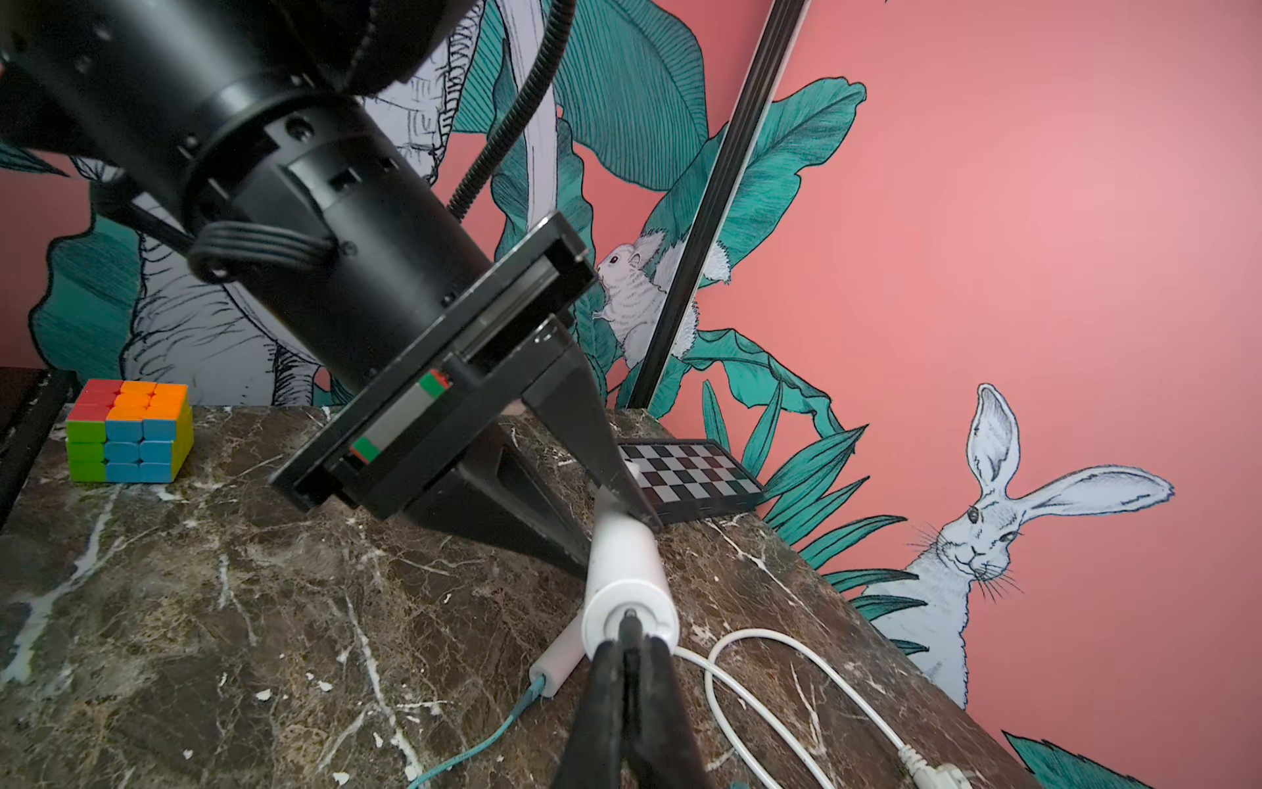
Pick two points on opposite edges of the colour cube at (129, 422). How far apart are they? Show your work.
Actual span ≈ 7.4 cm
Edge pixels: (129, 482), (130, 381)
Span in the image = √((130 - 129)² + (482 - 381)²) = 101 px
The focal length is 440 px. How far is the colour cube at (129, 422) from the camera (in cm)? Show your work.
Depth = focal length × actual span / span in the image = 440 × 7.4 / 101 = 32.2 cm
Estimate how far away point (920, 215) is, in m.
0.535
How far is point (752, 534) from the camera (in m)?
0.608
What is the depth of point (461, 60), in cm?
46.2
